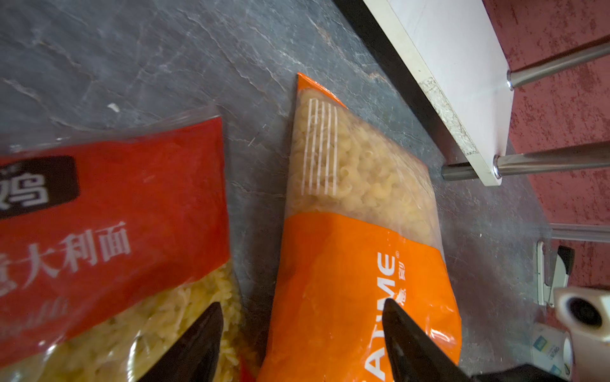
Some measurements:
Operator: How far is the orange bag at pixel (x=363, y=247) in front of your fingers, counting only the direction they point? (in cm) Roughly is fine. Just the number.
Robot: 5
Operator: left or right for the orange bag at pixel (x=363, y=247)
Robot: right
